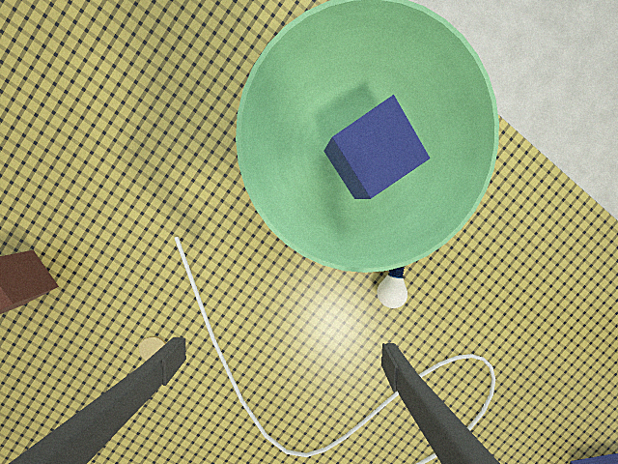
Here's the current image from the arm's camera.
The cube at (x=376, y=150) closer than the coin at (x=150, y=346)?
Yes
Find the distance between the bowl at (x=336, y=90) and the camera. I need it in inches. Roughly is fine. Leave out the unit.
7
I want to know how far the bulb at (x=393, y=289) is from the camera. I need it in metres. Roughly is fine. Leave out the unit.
0.19
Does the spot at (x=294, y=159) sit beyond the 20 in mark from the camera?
No
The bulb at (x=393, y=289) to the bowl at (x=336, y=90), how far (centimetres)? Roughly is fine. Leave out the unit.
16
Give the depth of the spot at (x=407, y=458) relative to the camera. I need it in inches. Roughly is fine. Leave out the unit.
10
